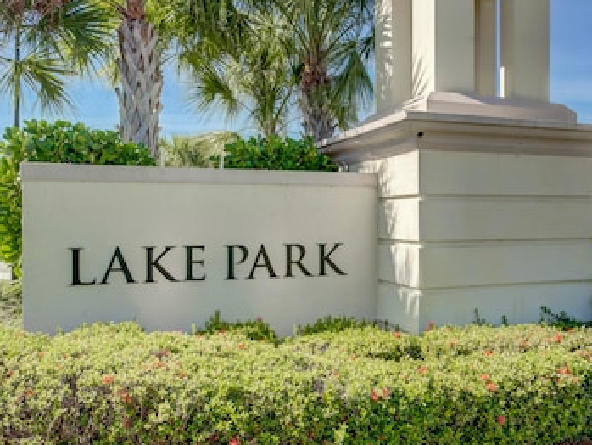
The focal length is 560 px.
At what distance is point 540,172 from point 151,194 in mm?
4240

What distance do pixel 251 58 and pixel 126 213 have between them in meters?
7.67

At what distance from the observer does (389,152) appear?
6.20m

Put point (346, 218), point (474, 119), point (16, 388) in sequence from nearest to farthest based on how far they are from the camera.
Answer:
point (16, 388)
point (474, 119)
point (346, 218)

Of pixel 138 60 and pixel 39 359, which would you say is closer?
pixel 39 359

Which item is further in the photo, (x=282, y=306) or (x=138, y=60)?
(x=138, y=60)

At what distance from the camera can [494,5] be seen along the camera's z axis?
767 cm

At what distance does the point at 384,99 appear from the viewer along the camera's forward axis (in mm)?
7213

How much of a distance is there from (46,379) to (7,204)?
11.2 ft

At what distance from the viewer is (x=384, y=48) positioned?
721 cm

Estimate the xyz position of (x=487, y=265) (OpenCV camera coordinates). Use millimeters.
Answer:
(2101, 473, 5919)

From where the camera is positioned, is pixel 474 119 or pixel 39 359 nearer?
pixel 39 359

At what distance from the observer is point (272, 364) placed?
163 inches

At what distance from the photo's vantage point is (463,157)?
5.75 m

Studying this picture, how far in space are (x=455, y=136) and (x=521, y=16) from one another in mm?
1954

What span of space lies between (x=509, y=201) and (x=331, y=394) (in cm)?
349

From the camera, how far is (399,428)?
11.6 feet

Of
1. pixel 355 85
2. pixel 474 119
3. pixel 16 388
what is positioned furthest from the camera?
pixel 355 85

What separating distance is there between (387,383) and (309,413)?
1.83ft

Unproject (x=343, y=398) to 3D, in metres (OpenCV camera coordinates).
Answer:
(0.31, 1.12, 3.56)

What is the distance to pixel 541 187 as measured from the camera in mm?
6095

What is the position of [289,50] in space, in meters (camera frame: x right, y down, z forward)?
(-0.11, -3.56, 11.64)

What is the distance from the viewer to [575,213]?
6.24 m
